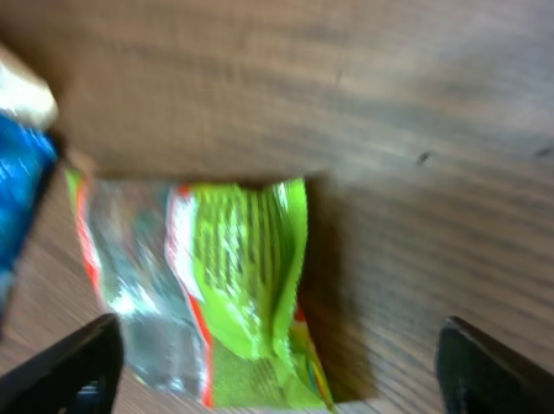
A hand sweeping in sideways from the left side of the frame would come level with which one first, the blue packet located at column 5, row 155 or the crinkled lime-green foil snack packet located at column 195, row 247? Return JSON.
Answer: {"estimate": "the blue packet"}
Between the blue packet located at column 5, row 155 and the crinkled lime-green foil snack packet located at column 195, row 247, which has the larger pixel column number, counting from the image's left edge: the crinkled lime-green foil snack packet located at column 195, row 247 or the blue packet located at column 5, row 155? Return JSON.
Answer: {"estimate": "the crinkled lime-green foil snack packet"}
